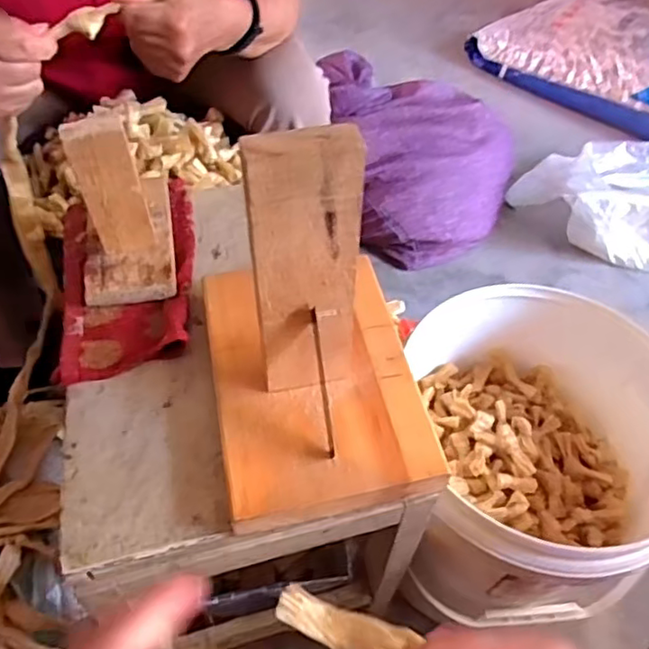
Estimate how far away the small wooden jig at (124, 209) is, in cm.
49.1
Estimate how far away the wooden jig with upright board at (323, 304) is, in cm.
37.2
